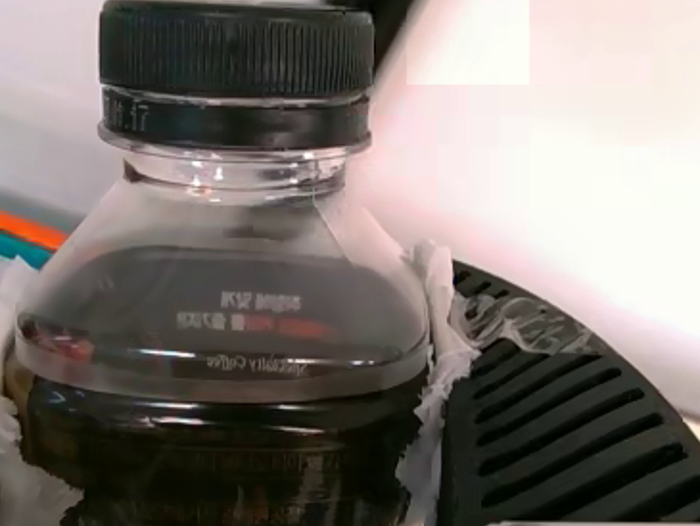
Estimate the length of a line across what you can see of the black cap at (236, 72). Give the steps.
True span ≈ 1.7 cm
Edges: (236, 2), (236, 146)
Span in pixels = 146 − 2 = 144 px
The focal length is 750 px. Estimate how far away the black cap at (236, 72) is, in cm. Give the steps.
Depth = focal length × true span / span in pixels = 750 × 1.7 / 144 = 8.9 cm
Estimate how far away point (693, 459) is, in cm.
8.3
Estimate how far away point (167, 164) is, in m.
0.099
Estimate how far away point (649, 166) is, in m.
0.428
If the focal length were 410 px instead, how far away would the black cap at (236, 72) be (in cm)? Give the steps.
Depth = focal length × true span / span in pixels = 410 × 1.7 / 144 = 4.8 cm
